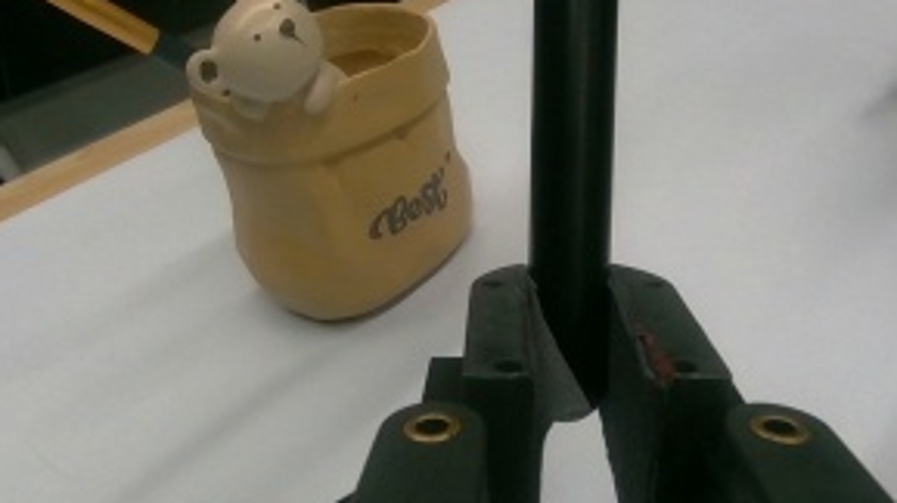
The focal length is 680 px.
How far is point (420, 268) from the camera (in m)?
0.227
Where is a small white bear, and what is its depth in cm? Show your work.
Position in the image: (265, 66)
Opposite edges: (241, 113), (300, 7)
Size in the image = √((300 − 241)² + (113 − 7)²) = 121 px
True size ≈ 3.1 cm
Distance from the camera = focal length × true size ÷ size in the image = 680 × 3.1 ÷ 121 = 17.4 cm
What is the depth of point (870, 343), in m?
0.190
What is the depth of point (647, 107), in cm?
31.6
